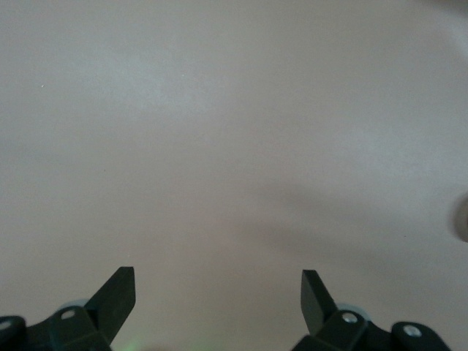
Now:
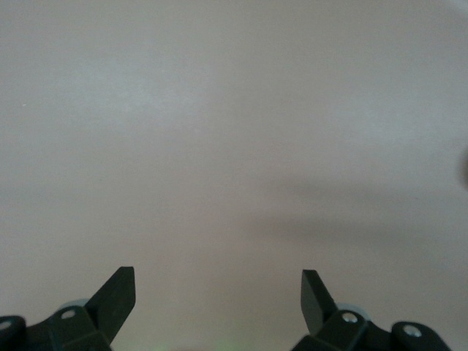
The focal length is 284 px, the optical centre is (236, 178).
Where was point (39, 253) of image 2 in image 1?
[33, 231]
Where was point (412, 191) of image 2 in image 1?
[402, 229]
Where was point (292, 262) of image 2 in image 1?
[277, 279]
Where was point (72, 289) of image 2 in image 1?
[59, 272]
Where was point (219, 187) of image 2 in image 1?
[218, 196]
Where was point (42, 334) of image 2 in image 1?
on the gripper
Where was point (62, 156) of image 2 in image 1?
[71, 141]
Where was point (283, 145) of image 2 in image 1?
[286, 165]
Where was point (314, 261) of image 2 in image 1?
[297, 281]
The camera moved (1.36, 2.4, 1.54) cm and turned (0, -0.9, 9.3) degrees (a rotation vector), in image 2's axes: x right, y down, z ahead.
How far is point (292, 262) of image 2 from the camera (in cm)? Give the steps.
Match in image 1: (277, 279)
Lens distortion: small
Without the rotation = (277, 279) rotated by (0, 0.9, -9.3) degrees = (297, 271)
Parallax in y = 271 - 262 = 9 px, too small to triangulate
Estimated depth ≈ 62.1 cm
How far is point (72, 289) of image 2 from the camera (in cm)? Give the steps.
Match in image 1: (59, 272)
Lens distortion: small
Without the rotation = (59, 272) rotated by (0, 0.9, -9.3) degrees = (82, 298)
Parallax in x = 82 - 72 = 10 px
Pixels from centre = 82 - 236 = -154 px
Depth = (focal length × move right - pixels from centre × move ahead) / parallax = (284 × 1.36 - (-154) × 1.54) / 10 = (386.24 - (-237.16)) / 10 = 623.4 / 10 = 62.3 cm
